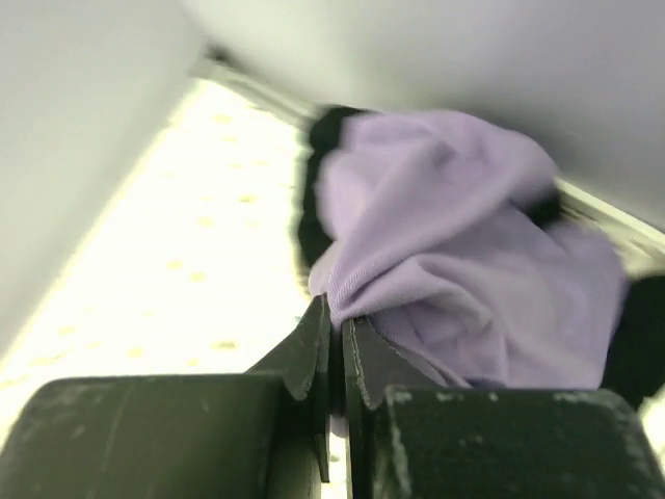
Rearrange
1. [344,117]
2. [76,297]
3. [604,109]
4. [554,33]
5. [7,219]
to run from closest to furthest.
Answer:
[554,33]
[604,109]
[344,117]
[7,219]
[76,297]

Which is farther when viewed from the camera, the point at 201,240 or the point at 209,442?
the point at 201,240

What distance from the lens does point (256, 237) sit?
56.9 cm

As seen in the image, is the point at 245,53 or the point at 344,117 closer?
the point at 344,117

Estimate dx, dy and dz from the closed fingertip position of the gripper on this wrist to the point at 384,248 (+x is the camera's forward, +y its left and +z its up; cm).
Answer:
(0.3, -1.8, 2.0)

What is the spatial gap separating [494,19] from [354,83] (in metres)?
0.238

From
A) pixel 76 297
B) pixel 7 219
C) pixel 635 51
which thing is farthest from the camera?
pixel 76 297

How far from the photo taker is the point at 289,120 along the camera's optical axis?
59.9 centimetres

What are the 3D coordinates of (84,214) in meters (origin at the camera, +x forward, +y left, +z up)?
(0.659, 0.417, 0.067)

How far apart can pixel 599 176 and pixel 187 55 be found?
60.5cm

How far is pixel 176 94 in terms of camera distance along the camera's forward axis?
0.665 metres

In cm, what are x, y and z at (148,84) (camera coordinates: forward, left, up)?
(62.0, 29.5, 26.2)

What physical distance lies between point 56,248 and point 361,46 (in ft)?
1.892

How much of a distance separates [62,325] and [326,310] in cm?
68.5

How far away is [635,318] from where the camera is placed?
1.076ft

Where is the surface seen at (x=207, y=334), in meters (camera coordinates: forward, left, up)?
(0.559, 0.183, -0.107)

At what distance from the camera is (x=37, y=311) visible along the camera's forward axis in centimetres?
66.8

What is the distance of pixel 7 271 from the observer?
0.614 metres

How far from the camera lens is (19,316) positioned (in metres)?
0.663

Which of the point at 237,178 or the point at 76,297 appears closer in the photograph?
the point at 237,178

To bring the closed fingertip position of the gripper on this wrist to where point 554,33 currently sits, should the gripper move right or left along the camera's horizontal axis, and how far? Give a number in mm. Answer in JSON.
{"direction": "right", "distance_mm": 131}

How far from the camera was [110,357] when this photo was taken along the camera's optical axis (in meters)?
0.600

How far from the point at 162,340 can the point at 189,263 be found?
115 millimetres

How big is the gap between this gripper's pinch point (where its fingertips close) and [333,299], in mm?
19

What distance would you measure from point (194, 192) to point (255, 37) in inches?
9.33

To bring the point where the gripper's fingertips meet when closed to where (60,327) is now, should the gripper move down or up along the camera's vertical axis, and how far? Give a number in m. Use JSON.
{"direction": "down", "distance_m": 0.097}

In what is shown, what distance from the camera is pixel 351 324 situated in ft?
0.368
